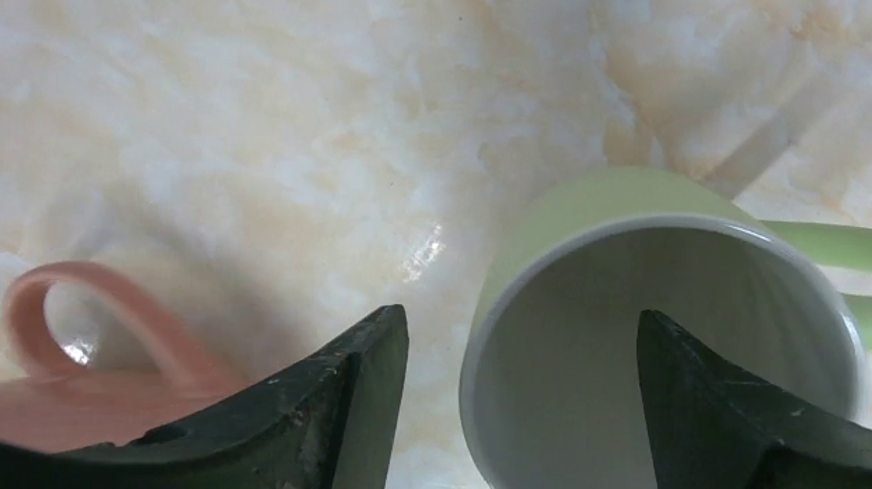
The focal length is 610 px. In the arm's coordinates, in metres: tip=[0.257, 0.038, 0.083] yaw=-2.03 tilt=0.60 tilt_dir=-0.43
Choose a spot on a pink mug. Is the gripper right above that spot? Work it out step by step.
Pink mug: at (72, 408)
Going straight down, the gripper lands at: (521, 248)
Offset right in the picture ≈ -0.155 m
Offset up in the picture ≈ -0.051 m
Picture right, in the arm's axes = (cos(yaw), sin(yaw)) = (cos(-2.03), sin(-2.03)) = (-0.443, -0.896)
Picture up, in the arm's axes = (-sin(yaw), cos(yaw)) = (0.896, -0.443)
Move = offset right · picture right + offset up · picture up = -0.155 · (-0.443, -0.896) + (-0.051) · (0.896, -0.443) = (0.023, 0.161) m
Goal = tip + move = (0.257, 0.038) + (0.023, 0.161) = (0.280, 0.199) m
Length of the move = √(0.023² + 0.161²) = 0.163 m
Lined up (within 0.02 m)? 0.163 ≥ 0.02, so no
